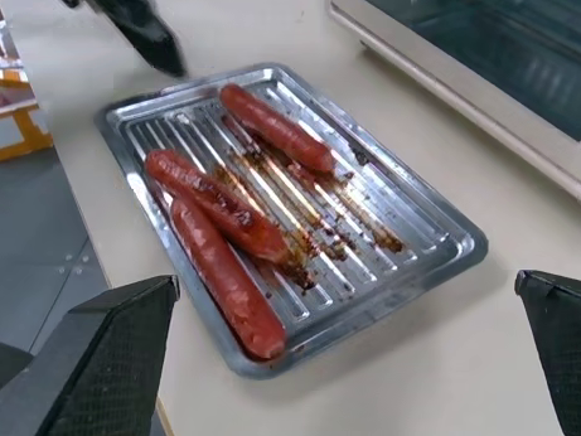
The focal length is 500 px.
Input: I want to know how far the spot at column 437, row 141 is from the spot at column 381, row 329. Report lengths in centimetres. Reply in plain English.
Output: The distance separating the spot at column 437, row 141 and the spot at column 381, row 329 is roughly 16.3 cm.
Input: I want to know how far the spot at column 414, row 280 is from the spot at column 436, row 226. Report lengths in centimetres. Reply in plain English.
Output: The distance separating the spot at column 414, row 280 and the spot at column 436, row 226 is roughly 4.3 cm.
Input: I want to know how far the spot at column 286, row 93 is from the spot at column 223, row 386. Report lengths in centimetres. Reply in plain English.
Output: The distance separating the spot at column 286, row 93 and the spot at column 223, row 386 is roughly 23.3 cm.
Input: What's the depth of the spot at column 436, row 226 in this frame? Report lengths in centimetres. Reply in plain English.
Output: Looking through the camera, the spot at column 436, row 226 is about 27.0 cm away.
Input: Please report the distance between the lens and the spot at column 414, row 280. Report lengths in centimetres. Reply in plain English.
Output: The scene depth at the spot at column 414, row 280 is 24.2 cm.
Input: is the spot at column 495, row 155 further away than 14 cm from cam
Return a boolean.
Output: True
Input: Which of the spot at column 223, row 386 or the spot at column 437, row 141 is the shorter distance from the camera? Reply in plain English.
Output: When the spot at column 223, row 386 and the spot at column 437, row 141 are compared by distance to the camera, the closer is the spot at column 223, row 386.
